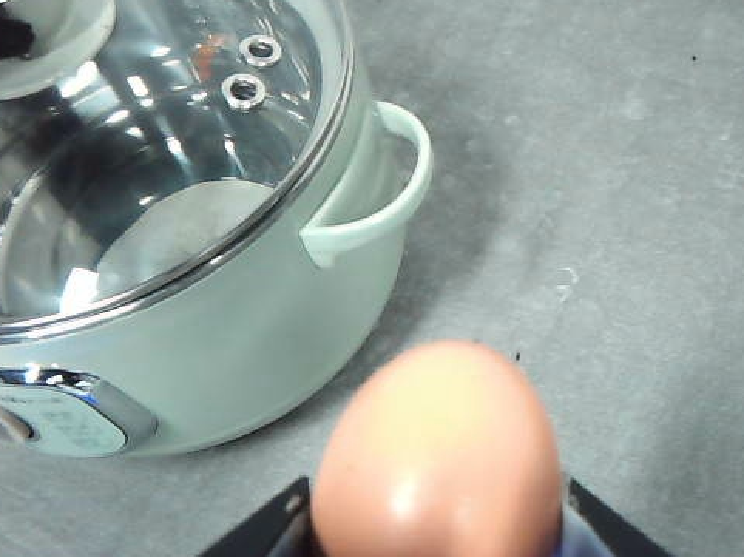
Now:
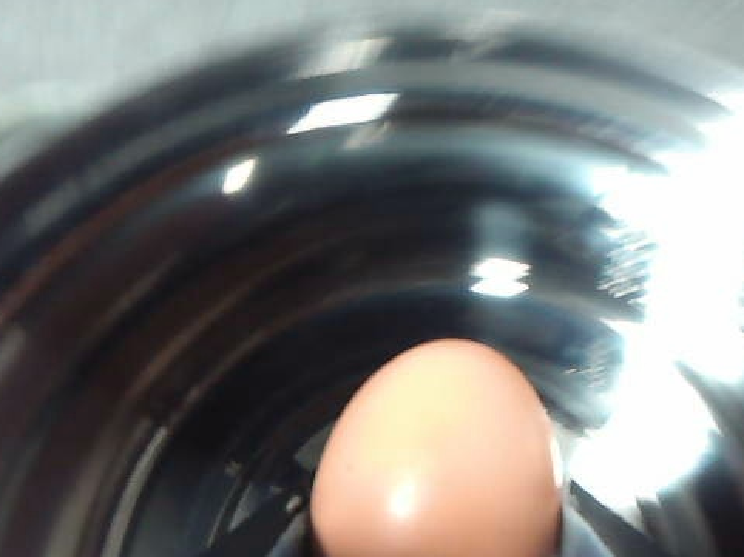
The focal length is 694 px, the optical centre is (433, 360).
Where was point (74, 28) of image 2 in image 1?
out of view
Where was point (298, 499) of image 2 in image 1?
on the gripper
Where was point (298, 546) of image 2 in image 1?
on the gripper
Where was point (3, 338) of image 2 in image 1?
out of view
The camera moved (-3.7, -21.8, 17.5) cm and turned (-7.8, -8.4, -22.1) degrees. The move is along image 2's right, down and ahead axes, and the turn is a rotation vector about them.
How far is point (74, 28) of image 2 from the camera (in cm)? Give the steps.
In image 1: out of view, so can't triangulate
Estimated depth ≈ 36.4 cm
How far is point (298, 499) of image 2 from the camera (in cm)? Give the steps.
In image 1: it moves with the camera, so can't triangulate
Estimated depth ≈ 11.6 cm
